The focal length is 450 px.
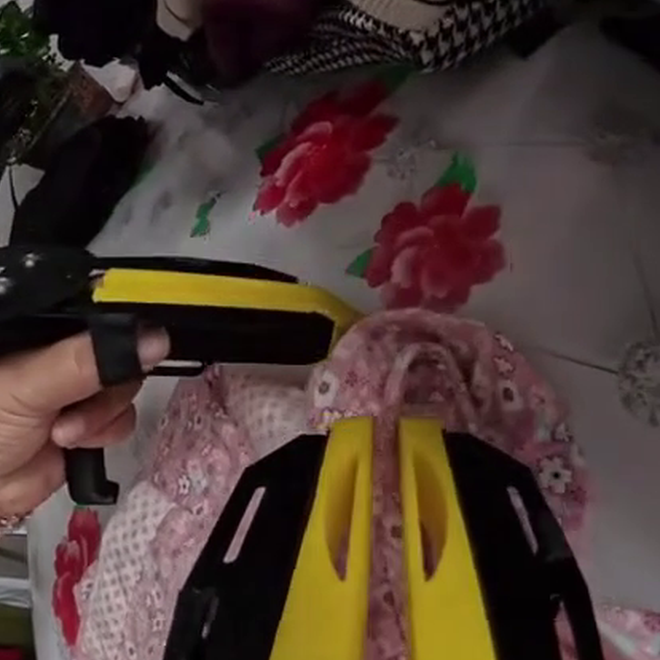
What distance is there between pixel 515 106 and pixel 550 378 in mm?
167

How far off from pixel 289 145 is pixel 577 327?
0.934ft

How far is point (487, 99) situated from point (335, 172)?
11.1cm

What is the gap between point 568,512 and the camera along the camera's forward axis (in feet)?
0.435

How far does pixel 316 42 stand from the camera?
362 mm

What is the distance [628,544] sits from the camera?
0.383ft

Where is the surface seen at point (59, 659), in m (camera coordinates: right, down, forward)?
(-0.254, 0.279, 0.289)

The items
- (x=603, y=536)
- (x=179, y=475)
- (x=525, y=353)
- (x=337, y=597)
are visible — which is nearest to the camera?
(x=337, y=597)

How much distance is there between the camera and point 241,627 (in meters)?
0.061

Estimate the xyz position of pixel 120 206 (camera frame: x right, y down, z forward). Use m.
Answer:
(-0.304, -0.190, 0.621)

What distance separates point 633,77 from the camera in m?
0.193

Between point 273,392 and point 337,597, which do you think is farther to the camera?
point 273,392

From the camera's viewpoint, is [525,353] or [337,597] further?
[525,353]

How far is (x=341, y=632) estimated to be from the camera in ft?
0.197

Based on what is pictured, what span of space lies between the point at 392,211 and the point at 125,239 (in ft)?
1.333

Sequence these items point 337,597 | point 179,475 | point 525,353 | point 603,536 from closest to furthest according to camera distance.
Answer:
1. point 337,597
2. point 603,536
3. point 525,353
4. point 179,475

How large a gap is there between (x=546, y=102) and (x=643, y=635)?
25.6 cm

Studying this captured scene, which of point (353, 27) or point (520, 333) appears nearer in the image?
point (520, 333)

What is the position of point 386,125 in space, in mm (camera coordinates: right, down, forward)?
(37, -142, 297)

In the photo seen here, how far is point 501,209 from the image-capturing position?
21.0cm

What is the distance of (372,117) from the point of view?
0.313m

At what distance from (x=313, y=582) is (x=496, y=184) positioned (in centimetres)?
21.0

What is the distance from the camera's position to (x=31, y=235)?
24.30 inches
